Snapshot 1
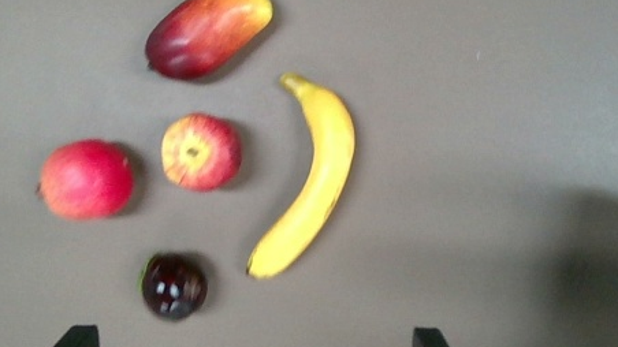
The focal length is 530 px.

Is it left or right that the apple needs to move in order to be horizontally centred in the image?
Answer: right
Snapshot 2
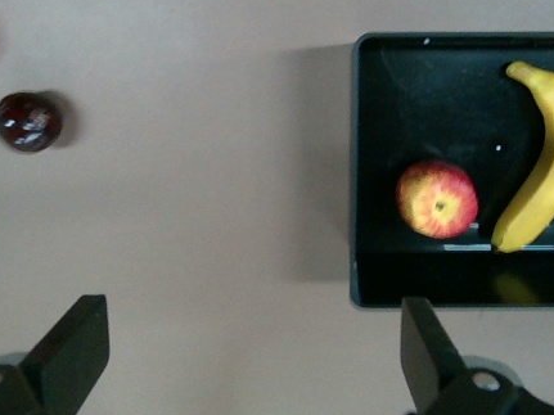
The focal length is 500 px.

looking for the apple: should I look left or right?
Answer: right
